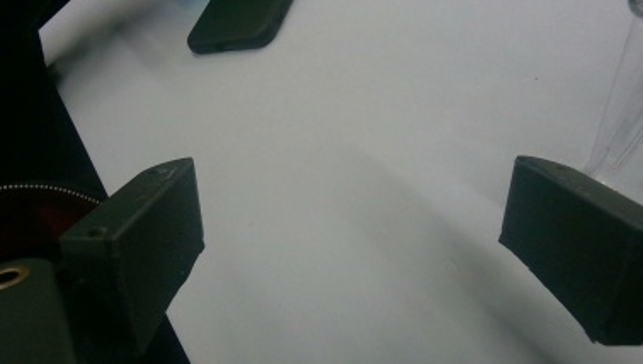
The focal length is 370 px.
Prompt: The surface at (291, 179) and the surface at (480, 235): which is further from the camera?
Response: surface at (291, 179)

Prompt: Which lies at the greater depth: the surface at (136, 298) or the surface at (53, 194)?
Response: surface at (53, 194)

Prompt: Is the surface at (335, 228) more than 200 mm from where the picture was taken? Return a boolean.
Response: False

Prompt: Nearer to camera: the surface at (242, 172), or the surface at (616, 240)?
Response: surface at (616, 240)

Prompt: Distance, the surface at (291, 179) to the surface at (242, 172)? Measure in millimetres. Just the number.
Response: 32

